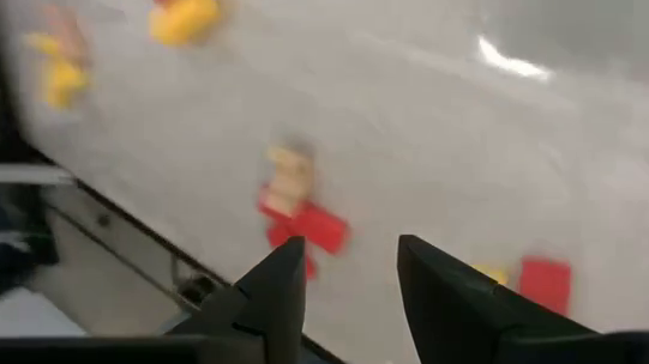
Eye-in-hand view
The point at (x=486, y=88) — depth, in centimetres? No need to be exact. Its depth is about 25cm.
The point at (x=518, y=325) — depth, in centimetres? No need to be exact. Its depth is about 6cm.
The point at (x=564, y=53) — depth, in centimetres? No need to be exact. Its depth is about 22cm.
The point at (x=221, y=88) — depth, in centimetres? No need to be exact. Its depth is about 38cm.
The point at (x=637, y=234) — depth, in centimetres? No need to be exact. Its depth is about 24cm.
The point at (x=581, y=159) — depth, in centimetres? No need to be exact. Its depth is about 24cm.
